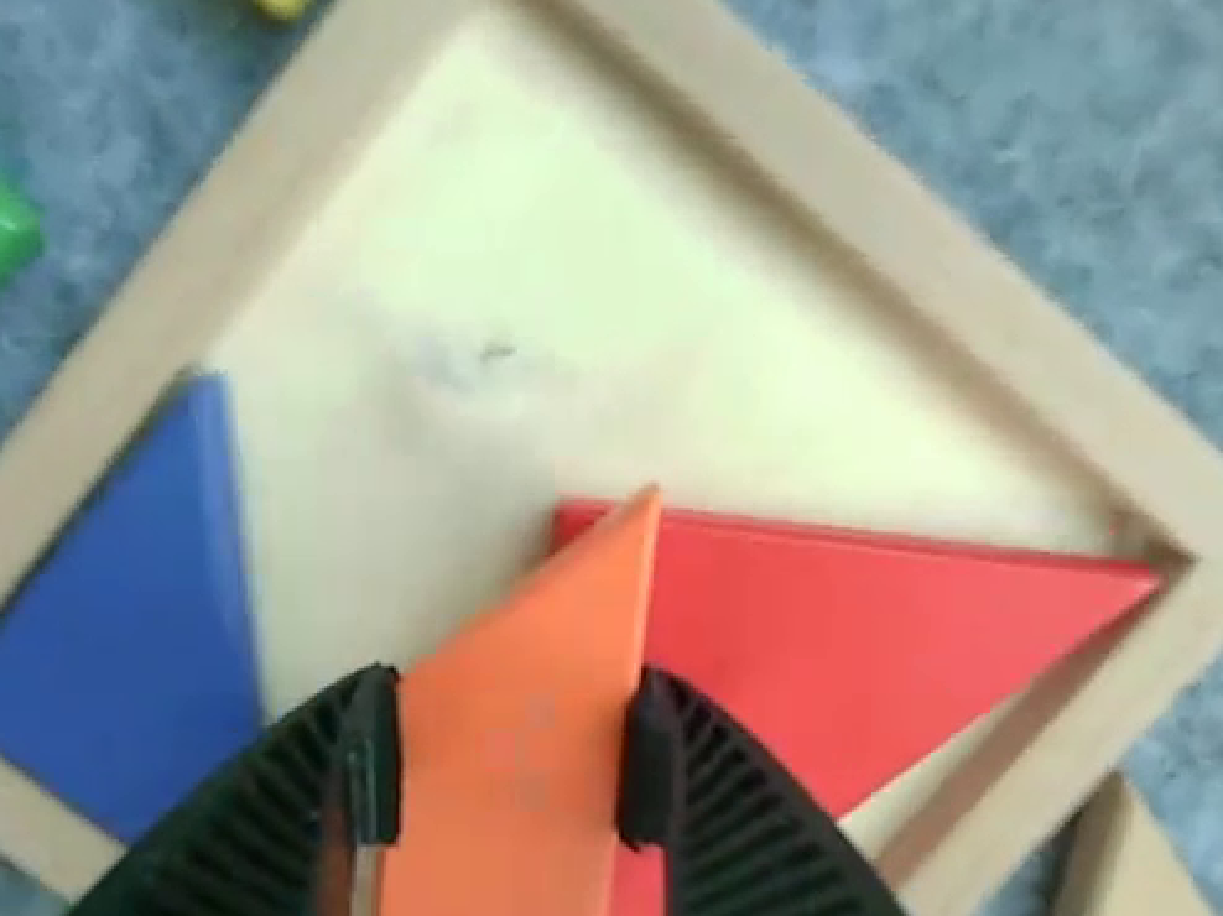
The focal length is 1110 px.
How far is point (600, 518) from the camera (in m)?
0.122
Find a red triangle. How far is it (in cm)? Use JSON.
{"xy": [862, 620], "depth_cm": 12.2}
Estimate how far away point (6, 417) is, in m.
0.125
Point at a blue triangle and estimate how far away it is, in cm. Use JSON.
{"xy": [122, 647], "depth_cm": 11.9}
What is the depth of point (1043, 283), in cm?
12.5
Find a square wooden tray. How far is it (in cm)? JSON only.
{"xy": [862, 236], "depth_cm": 11.8}
